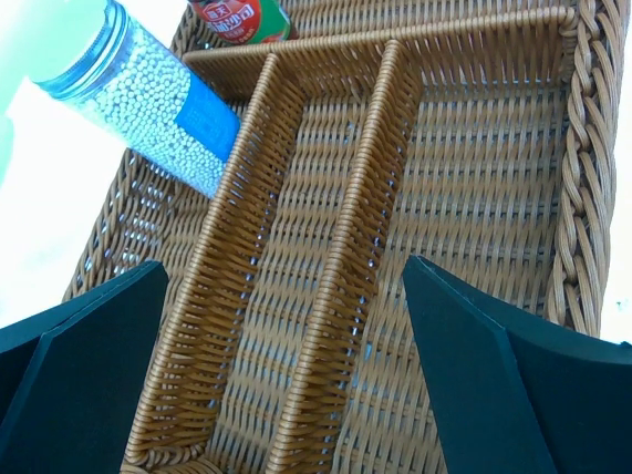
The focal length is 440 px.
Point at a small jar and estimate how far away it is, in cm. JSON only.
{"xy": [101, 63], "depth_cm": 20.2}
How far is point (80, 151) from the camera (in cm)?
47.2
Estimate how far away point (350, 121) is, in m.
0.296
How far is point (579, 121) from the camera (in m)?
0.175
